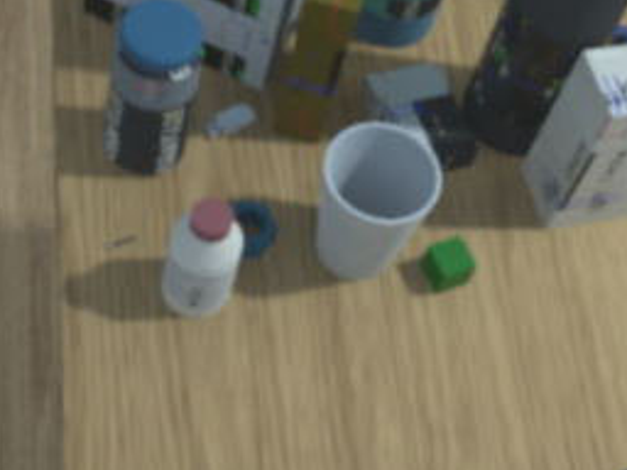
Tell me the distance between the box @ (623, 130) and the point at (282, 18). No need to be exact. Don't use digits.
Twenty-eight centimetres
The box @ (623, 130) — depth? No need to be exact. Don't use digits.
One hundred fourteen centimetres
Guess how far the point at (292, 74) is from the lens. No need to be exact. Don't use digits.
One hundred nineteen centimetres
